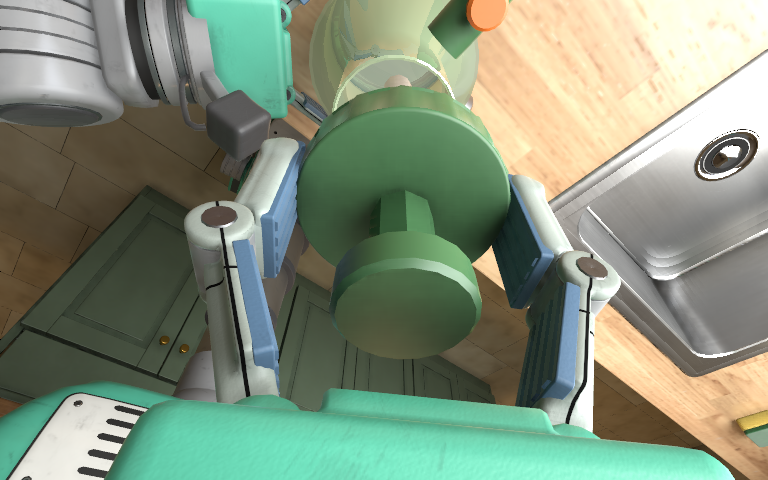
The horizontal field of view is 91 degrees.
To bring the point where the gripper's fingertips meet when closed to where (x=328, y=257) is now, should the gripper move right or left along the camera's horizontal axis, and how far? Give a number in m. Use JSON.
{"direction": "left", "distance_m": 0.025}

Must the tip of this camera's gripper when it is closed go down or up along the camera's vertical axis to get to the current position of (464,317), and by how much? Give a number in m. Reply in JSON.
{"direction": "down", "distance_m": 0.031}

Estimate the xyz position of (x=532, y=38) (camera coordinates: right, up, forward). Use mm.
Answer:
(137, 186, 351)

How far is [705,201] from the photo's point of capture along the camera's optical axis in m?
0.662

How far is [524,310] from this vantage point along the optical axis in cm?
197.6

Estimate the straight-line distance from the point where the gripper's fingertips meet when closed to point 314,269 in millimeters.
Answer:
1725

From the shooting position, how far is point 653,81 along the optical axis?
14.71 inches

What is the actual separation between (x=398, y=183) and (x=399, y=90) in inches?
1.04

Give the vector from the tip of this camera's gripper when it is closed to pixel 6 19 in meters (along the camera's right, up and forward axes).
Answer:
(-0.187, 0.092, 0.056)

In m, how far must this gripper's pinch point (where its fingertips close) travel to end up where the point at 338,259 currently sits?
0.031

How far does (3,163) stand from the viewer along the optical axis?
147.3 cm

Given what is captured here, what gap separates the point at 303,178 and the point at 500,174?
0.058m

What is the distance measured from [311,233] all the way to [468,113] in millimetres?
63

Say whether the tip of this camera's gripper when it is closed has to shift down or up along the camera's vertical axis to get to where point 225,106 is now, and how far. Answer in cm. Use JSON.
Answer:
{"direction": "up", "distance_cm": 5.3}

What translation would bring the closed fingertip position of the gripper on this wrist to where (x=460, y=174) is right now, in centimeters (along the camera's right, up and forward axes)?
(1.7, 0.6, -1.4)

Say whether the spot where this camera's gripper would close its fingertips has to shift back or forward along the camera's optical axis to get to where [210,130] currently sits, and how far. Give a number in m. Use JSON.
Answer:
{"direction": "forward", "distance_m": 0.070}

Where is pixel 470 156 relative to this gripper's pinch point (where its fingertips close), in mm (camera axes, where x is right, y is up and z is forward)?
(19, 11, -18)

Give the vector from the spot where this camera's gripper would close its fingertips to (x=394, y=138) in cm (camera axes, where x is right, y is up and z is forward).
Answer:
(-0.3, 1.5, -2.1)

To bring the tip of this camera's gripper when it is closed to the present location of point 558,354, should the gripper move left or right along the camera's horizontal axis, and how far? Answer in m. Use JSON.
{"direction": "right", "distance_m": 0.028}

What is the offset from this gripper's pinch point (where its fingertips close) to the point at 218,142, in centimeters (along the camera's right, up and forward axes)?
(-9.3, 3.8, 7.3)
